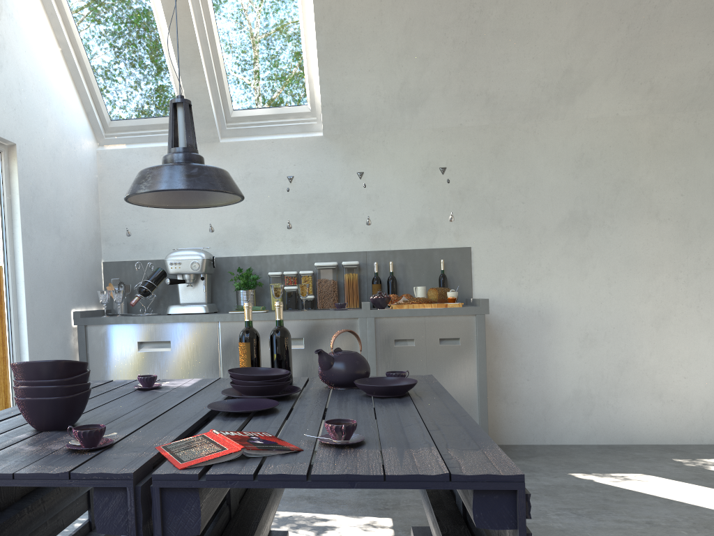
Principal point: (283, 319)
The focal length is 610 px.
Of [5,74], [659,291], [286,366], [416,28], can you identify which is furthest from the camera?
[659,291]

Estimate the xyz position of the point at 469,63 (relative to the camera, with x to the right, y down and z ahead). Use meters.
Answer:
(1.29, -1.73, 4.12)

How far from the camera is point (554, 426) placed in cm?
450

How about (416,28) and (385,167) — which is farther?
(385,167)

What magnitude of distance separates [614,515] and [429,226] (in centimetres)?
230

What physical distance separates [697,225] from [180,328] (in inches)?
147

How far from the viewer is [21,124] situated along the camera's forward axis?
374 centimetres

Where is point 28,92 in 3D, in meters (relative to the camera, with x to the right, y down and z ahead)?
(-1.58, -1.43, 3.84)

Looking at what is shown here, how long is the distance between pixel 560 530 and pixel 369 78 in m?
3.07

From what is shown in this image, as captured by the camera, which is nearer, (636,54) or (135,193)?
(135,193)

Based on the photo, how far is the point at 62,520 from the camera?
254 cm

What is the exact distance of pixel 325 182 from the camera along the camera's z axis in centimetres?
462

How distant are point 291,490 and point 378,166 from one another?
245 cm

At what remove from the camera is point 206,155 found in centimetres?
472

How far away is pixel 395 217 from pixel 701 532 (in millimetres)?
2688

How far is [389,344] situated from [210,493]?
2.84 meters

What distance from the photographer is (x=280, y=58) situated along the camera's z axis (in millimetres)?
4349

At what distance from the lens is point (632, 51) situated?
4.00 metres

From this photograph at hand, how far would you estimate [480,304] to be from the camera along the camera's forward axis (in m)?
3.97

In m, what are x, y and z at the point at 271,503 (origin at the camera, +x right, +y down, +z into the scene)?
(-0.04, 0.67, 2.22)

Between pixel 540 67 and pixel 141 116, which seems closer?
pixel 540 67

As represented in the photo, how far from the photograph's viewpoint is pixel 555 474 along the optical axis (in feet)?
12.4

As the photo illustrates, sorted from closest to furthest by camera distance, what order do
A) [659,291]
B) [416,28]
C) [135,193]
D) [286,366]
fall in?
1. [135,193]
2. [286,366]
3. [416,28]
4. [659,291]
